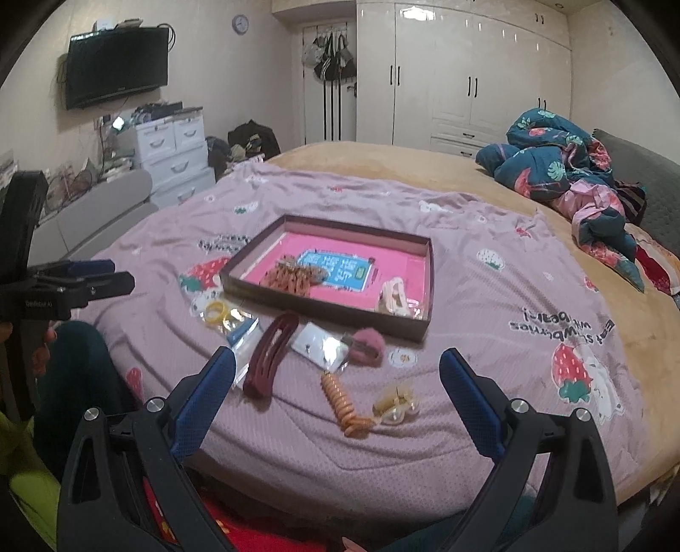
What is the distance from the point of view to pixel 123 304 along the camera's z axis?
0.339 m

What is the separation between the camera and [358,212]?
0.598 metres

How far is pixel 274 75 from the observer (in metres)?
2.330

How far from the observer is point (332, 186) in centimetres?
75.7

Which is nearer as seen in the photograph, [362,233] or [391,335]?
[391,335]

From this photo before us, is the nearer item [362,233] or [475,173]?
[362,233]

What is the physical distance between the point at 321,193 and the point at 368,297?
40.7 centimetres

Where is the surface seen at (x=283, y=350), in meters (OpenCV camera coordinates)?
(-0.064, 0.085, 0.298)

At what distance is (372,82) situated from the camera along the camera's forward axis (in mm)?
2118

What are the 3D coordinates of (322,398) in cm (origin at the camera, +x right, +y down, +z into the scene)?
(-1.6, 12.4, 25.1)

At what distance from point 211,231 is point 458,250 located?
53.0cm

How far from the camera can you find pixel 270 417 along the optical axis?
0.764 ft

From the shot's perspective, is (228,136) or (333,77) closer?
(228,136)

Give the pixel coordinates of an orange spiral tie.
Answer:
(344, 405)

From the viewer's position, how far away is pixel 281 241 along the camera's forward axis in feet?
1.683

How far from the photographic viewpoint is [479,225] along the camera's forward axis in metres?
0.583

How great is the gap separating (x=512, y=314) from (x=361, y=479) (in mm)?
324

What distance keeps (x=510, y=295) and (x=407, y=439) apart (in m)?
0.304

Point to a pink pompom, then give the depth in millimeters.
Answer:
(367, 346), 280 millimeters
